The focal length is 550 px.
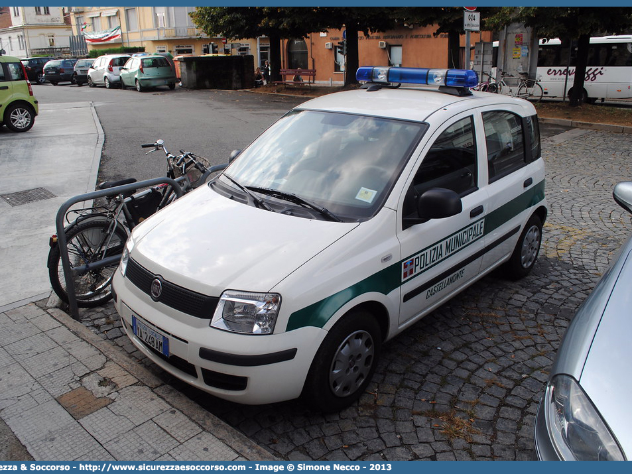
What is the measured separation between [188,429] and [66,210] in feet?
6.64

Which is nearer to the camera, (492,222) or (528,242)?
(492,222)

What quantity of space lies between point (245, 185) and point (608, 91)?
19778 mm

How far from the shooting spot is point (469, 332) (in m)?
4.32

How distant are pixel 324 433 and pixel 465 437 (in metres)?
0.81

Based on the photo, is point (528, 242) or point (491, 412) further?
point (528, 242)

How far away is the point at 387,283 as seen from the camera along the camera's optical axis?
3.40 metres

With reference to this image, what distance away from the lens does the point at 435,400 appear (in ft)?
11.5

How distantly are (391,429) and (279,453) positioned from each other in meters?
0.68

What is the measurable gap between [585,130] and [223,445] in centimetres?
1326

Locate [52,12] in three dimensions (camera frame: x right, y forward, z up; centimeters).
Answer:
(-2886, 5986, 2464)

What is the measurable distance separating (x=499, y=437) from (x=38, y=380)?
2.90 metres

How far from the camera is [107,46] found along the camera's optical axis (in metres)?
54.7

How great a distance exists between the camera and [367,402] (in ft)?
11.5

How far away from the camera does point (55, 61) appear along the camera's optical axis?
109ft

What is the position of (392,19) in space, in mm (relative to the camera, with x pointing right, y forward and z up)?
(2970, 21174, 8402)

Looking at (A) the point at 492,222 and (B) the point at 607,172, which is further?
(B) the point at 607,172

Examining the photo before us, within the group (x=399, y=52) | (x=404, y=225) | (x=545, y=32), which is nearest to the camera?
(x=404, y=225)

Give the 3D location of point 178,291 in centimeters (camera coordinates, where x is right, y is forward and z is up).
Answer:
(-78, 310, -31)

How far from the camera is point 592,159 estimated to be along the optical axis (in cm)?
1035

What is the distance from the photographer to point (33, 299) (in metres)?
4.65

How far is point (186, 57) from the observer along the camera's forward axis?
28.0 m

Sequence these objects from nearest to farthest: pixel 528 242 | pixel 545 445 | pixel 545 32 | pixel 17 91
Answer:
pixel 545 445, pixel 528 242, pixel 17 91, pixel 545 32
